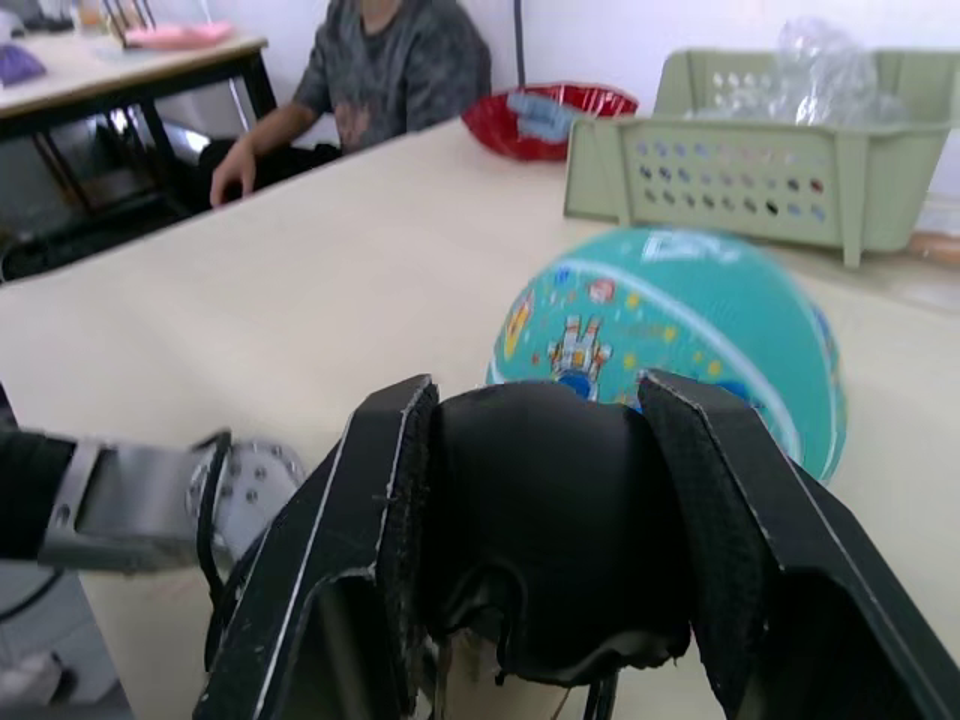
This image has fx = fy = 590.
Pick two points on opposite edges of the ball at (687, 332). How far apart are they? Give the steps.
Real size ≈ 14.5 cm
Opposite edges: (528, 285), (839, 377)
Apparent size = √((839 - 528)² + (377 - 285)²) = 324 px
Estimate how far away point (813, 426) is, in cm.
24.0
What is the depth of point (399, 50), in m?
1.130
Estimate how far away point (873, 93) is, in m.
0.481
